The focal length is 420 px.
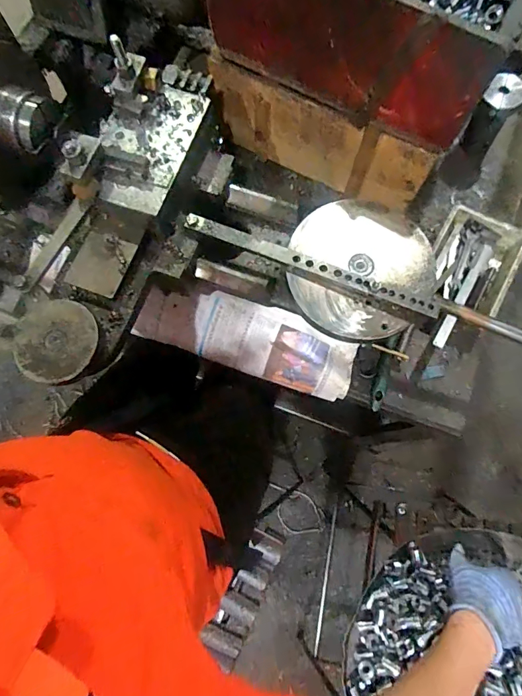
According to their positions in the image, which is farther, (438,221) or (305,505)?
(305,505)

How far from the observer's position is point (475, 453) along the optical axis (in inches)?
49.43

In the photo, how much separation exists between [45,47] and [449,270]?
2.431 ft

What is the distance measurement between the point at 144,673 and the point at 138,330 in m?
0.526

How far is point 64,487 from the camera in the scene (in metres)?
0.301

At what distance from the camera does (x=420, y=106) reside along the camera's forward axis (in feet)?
1.650

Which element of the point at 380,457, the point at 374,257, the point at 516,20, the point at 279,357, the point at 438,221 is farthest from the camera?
the point at 380,457

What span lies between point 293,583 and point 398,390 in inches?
34.04

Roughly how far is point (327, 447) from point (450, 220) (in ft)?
2.732

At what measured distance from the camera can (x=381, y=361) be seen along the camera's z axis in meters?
0.636

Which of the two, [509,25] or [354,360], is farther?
[354,360]

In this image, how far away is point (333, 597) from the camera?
3.984ft

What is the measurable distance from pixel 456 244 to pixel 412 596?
0.531 m

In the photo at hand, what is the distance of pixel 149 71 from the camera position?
50.7 centimetres

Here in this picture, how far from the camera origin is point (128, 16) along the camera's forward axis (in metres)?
0.643

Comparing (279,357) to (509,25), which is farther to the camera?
(279,357)

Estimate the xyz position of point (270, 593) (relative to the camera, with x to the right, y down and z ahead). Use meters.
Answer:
(0.028, 0.719, 1.227)

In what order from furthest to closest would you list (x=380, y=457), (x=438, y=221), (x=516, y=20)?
(x=380, y=457), (x=438, y=221), (x=516, y=20)

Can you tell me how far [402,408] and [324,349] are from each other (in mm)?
143

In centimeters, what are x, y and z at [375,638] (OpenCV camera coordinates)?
(16.1, 40.6, 58.5)

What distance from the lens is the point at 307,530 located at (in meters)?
1.267

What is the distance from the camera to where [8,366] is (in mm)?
1432

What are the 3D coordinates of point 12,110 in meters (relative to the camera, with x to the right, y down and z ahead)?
(-0.284, -0.271, 0.475)
